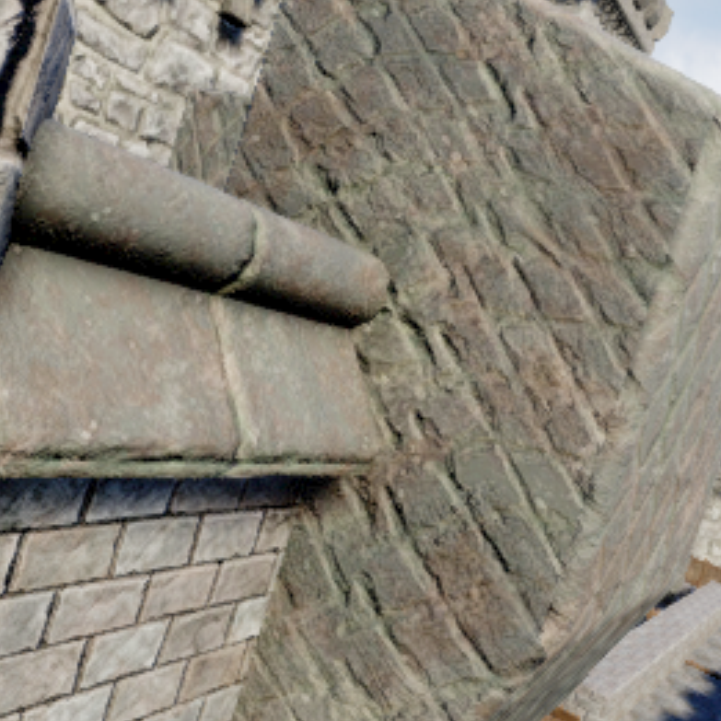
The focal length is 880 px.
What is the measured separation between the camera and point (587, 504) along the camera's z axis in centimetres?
198

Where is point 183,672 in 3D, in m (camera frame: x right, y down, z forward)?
(-0.42, 0.72, 2.03)

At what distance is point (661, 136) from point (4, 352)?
1443mm

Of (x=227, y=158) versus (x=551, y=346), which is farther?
(x=227, y=158)

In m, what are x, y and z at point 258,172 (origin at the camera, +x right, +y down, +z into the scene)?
(-0.30, -0.53, 2.45)

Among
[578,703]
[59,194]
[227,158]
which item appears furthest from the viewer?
[578,703]

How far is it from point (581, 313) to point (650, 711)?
2302cm

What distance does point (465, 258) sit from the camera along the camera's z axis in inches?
84.6

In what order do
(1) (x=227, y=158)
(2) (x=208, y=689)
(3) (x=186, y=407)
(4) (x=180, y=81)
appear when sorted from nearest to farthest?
(3) (x=186, y=407) < (2) (x=208, y=689) < (1) (x=227, y=158) < (4) (x=180, y=81)

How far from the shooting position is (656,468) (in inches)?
89.6

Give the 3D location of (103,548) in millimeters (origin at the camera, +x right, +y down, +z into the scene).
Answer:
(-492, 357, 1635)

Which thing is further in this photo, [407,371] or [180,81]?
[180,81]

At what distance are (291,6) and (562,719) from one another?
1932 centimetres

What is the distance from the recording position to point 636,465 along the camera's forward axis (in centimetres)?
209

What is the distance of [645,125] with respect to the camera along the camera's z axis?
2003 millimetres

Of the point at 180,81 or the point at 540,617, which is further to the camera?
the point at 180,81

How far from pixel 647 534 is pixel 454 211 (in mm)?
967

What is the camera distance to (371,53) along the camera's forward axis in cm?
232

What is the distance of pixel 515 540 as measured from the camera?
2.04 metres

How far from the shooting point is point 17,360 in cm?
123

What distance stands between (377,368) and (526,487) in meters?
0.45

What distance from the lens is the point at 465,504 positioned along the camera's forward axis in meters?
2.09

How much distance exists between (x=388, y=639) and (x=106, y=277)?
115 centimetres
